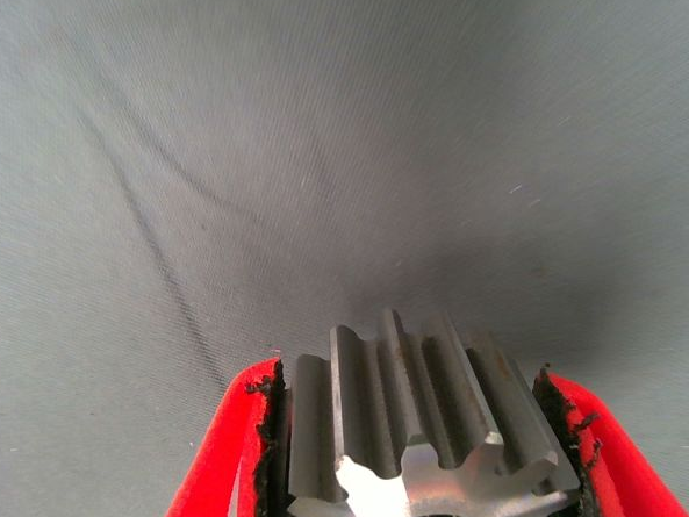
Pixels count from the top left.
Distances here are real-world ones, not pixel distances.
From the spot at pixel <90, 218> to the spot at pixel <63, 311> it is 3.1cm.
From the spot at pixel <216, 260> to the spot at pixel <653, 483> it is 9.7cm.
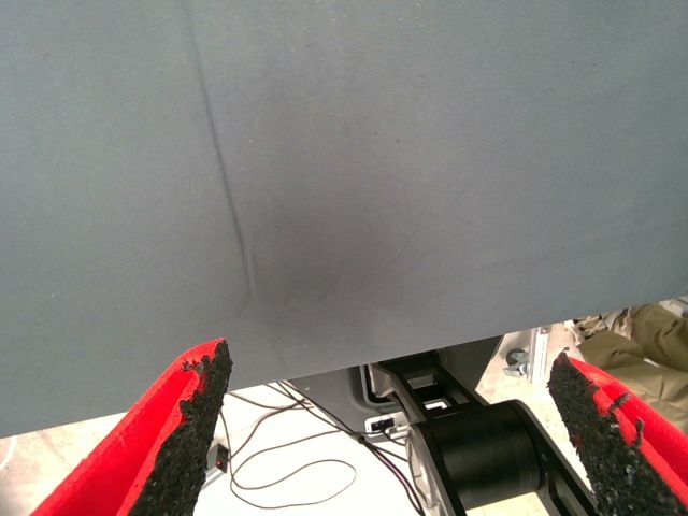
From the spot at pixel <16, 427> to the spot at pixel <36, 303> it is 9.8cm.
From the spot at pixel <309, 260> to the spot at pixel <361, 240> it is 3.7cm.
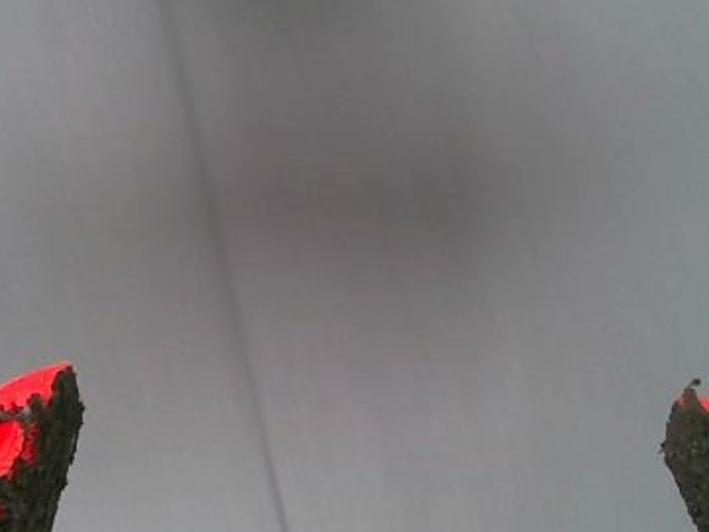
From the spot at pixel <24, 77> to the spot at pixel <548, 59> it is 12.2cm.
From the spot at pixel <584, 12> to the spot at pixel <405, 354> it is 10.1cm.
